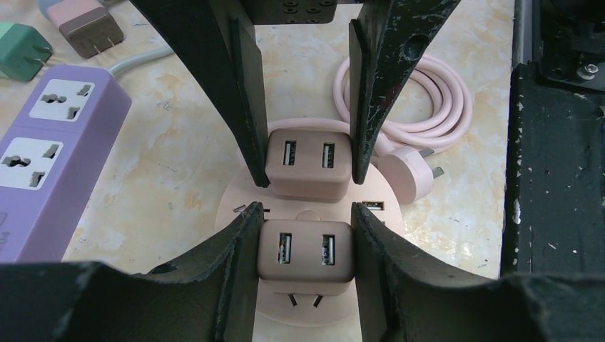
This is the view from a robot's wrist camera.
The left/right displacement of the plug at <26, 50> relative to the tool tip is 228 millimetres to the left.
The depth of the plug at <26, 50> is 247 millimetres.
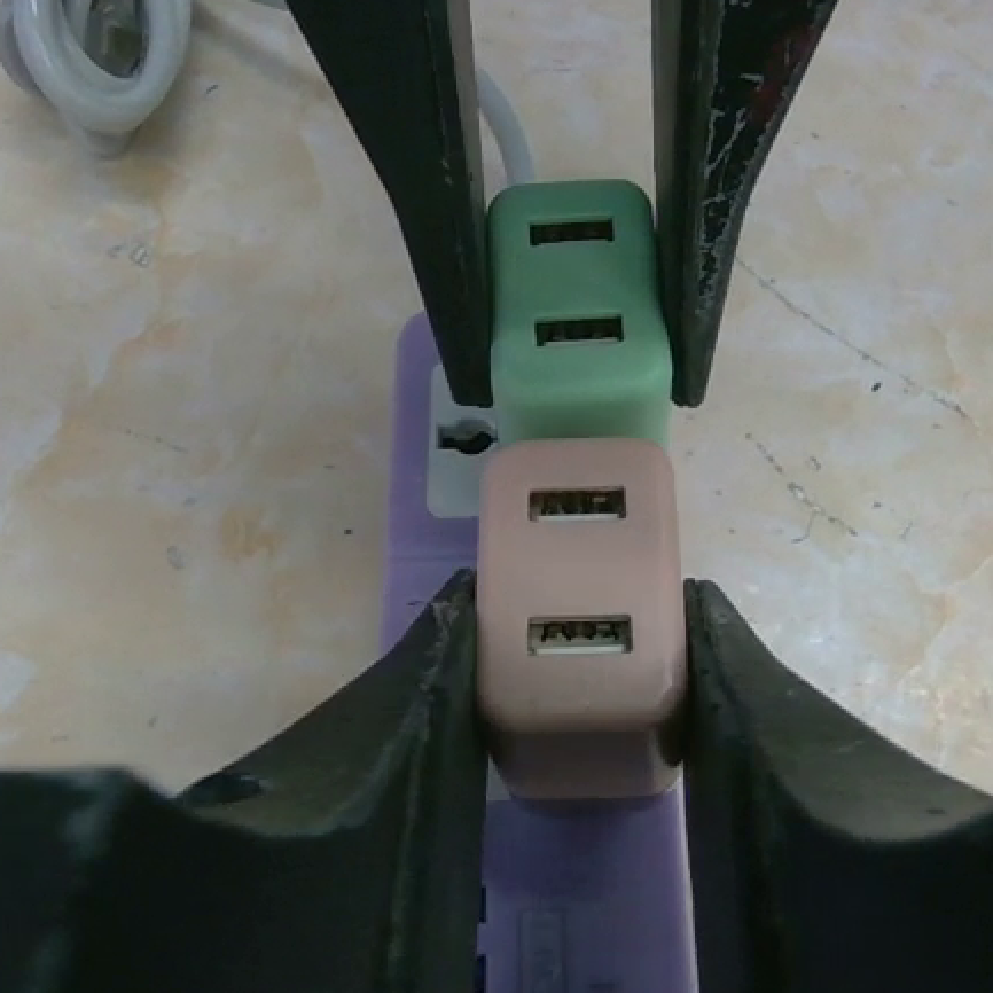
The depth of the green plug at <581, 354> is 137 millimetres.
